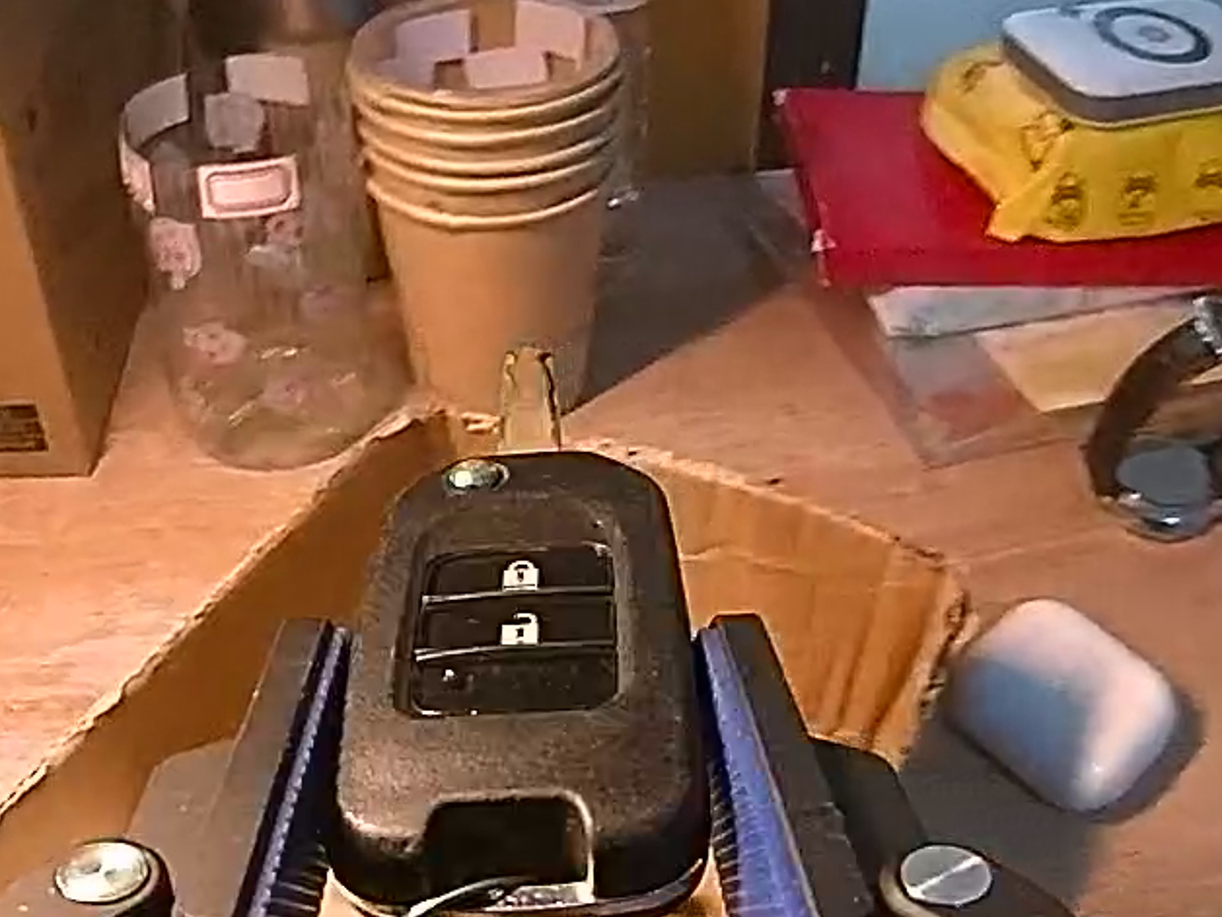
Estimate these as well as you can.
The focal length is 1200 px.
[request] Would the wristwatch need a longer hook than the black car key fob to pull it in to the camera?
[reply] Yes
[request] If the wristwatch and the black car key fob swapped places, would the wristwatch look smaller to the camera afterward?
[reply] No
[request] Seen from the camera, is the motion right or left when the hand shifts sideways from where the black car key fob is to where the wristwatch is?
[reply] Right
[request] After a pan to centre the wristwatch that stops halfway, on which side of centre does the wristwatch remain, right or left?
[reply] Right
